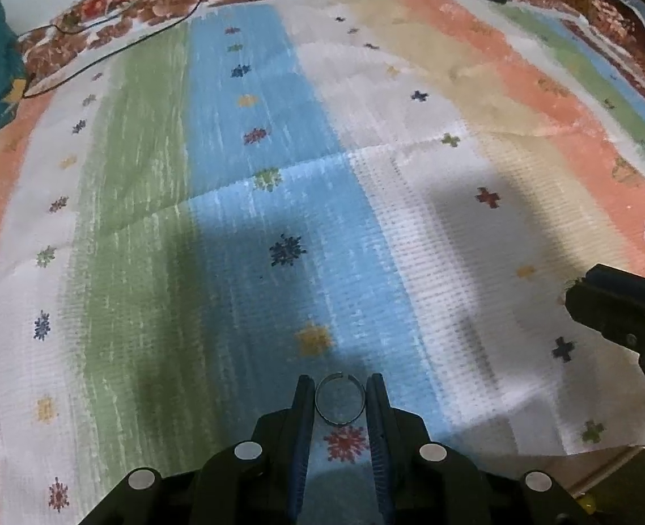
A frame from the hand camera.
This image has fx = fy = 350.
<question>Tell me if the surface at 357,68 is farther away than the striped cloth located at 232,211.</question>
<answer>yes</answer>
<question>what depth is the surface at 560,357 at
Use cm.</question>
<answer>About 16.7 cm from the camera.</answer>
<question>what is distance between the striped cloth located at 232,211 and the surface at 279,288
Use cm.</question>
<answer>About 6.6 cm.</answer>
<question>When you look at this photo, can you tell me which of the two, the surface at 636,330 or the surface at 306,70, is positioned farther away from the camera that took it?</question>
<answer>I'd go with the surface at 306,70.</answer>
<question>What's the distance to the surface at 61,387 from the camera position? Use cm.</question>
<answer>It's 16.5 cm away.</answer>
